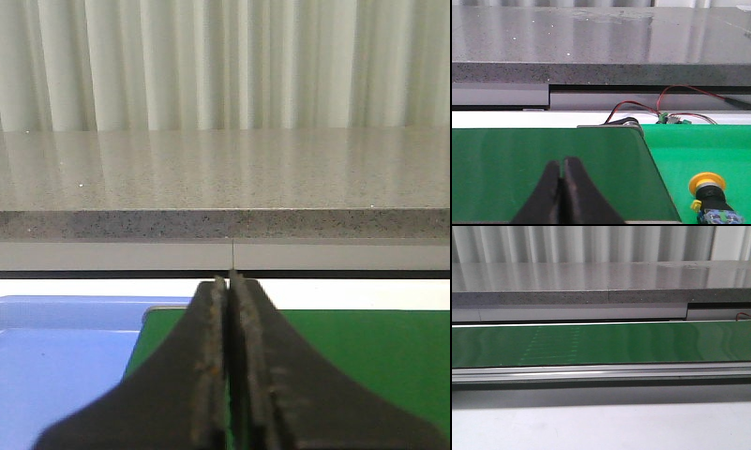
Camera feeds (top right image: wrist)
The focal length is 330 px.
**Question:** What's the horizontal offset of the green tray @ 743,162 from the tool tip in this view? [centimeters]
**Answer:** Roughly 24.0 centimeters right for the green tray @ 743,162.

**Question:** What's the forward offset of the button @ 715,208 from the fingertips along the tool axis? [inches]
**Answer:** 6.8 inches forward.

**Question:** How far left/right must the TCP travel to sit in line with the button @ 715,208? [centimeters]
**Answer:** About 15.0 centimeters right.

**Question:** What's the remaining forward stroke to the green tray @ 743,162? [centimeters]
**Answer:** 28.8 centimeters.

